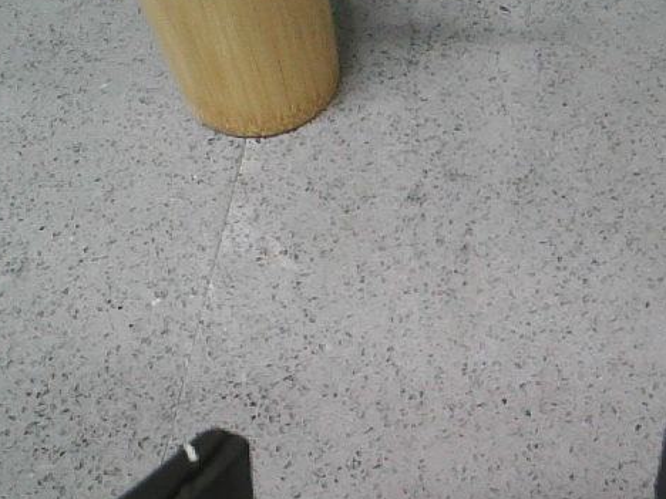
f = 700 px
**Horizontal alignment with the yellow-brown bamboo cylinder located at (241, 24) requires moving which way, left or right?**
Left.

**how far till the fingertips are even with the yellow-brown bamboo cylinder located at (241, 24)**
Around 0.202m.

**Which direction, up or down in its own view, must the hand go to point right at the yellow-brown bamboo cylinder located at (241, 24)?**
Up.

